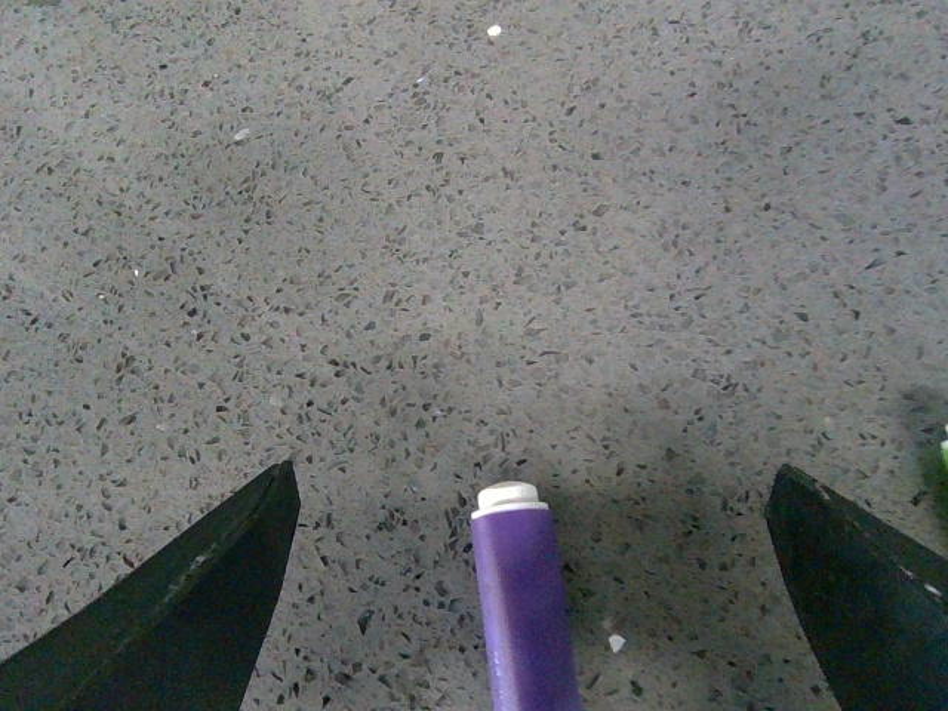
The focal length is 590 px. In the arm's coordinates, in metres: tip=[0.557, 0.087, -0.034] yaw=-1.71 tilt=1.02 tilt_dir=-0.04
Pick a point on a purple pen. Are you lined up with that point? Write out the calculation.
Purple pen: at (531, 667)
Spot straight below the gripper: (529, 503)
Gap right in the image: about -0.001 m
Gap up in the image: about -0.027 m
Image right, in the arm's axes = (cos(yaw), sin(yaw)) = (cos(-1.71), sin(-1.71)) = (-0.139, -0.990)
Image up, in the arm's axes = (-sin(yaw), cos(yaw)) = (0.990, -0.139)
Move = gap right * image right + gap up * image up = -0.001 * (-0.139, -0.990) + (-0.027) * (0.990, -0.139) = (-0.027, 0.005) m
Goal = tip + move = (0.557, 0.087) + (-0.027, 0.005) = (0.530, 0.092) m
Distance to move = sqrt((-0.027)^2 + 0.005^2) = 0.027 m
Lined up (within 0.02 m)? 0.027 >= 0.02, so no
